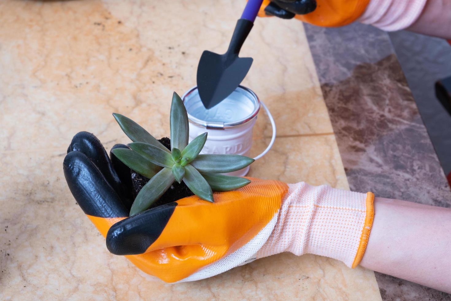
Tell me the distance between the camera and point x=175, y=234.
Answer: 16.2in
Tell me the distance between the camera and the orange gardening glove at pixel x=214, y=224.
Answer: 16.6in
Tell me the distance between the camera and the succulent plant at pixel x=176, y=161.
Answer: 16.8in
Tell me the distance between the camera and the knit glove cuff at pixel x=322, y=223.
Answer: 18.1in
